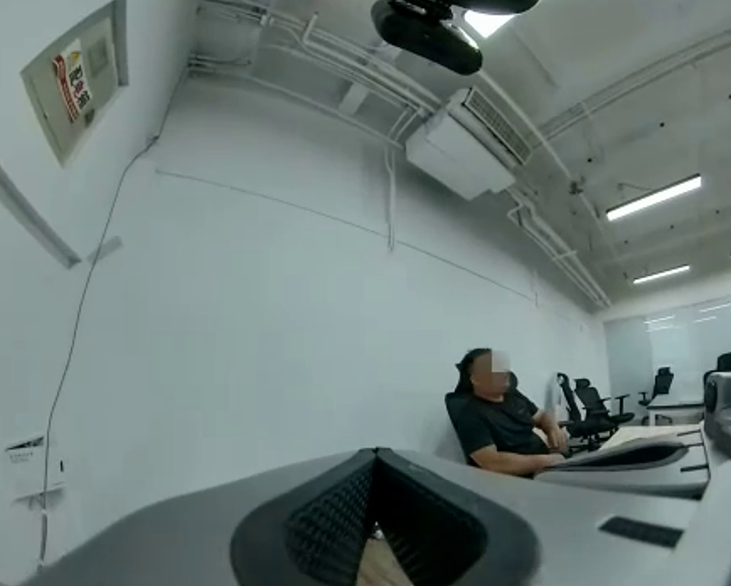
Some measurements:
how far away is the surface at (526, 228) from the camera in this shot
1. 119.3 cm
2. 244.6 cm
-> 2
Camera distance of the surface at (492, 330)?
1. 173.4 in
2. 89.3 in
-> 2
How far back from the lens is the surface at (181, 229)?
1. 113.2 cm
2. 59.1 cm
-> 1
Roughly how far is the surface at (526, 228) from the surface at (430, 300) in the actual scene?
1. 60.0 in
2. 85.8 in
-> 1
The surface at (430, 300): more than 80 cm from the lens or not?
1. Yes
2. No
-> 1
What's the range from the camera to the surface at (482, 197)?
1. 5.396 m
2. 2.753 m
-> 2
